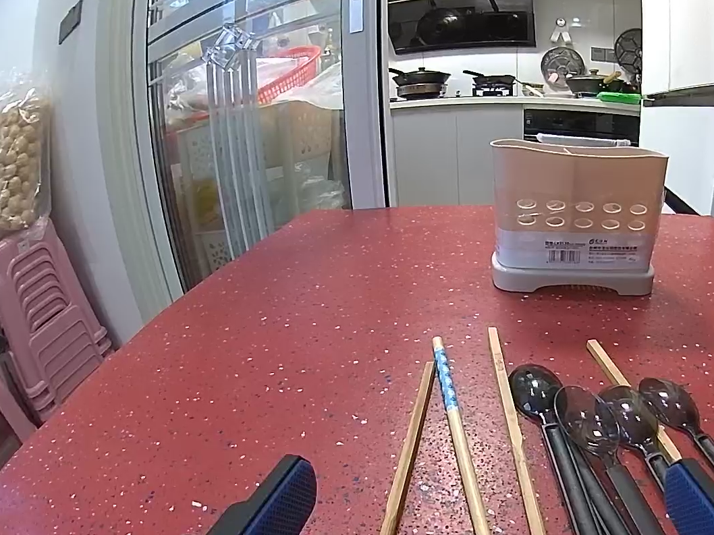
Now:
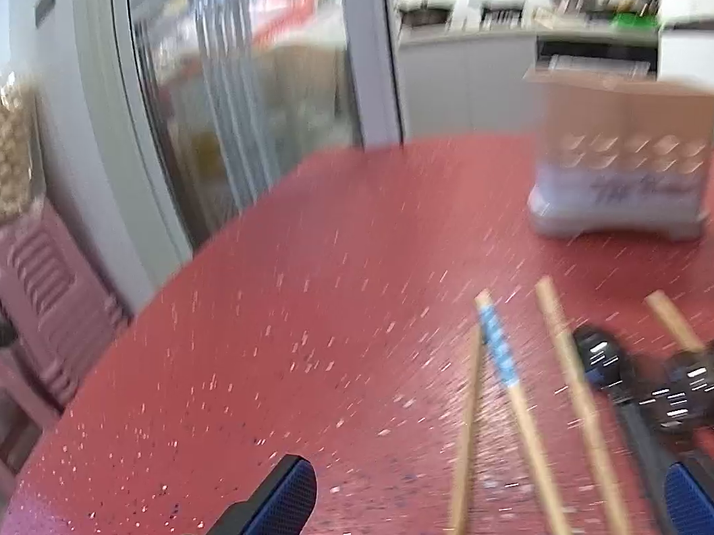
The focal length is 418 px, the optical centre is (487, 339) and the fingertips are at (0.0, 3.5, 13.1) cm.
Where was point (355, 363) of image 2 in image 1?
[322, 389]
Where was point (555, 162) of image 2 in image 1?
[512, 222]
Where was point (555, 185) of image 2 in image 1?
[512, 243]
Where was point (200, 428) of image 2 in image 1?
[182, 432]
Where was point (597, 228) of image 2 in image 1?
[551, 283]
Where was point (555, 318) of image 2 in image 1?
[500, 358]
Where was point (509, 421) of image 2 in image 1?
[448, 439]
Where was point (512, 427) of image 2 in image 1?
[450, 444]
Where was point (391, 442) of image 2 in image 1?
[345, 451]
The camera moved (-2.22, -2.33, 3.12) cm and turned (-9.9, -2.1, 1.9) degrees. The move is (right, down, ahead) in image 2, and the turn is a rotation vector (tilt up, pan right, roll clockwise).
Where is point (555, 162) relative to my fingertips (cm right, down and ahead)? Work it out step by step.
In image 1: (512, 222)
Lens distortion: too large to triangulate
Depth by eye ≈ 29.9 cm
Right of the camera ≈ 5.2 cm
Down from the camera ≈ -13.6 cm
Offset = (right, down, depth) - fingertips = (5.2, -13.6, 29.9) - (0.0, 3.5, 13.1) = (5.2, -17.1, 16.8) cm
Would closing now pinch that exact spot? no
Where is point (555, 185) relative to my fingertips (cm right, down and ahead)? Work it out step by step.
In image 1: (512, 243)
Lens distortion: too large to triangulate
Depth by eye ≈ 31.2 cm
Right of the camera ≈ 5.4 cm
Down from the camera ≈ -12.2 cm
Offset = (right, down, depth) - fingertips = (5.4, -12.2, 31.2) - (0.0, 3.5, 13.1) = (5.4, -15.7, 18.1) cm
Would closing now pinch that exact spot? no
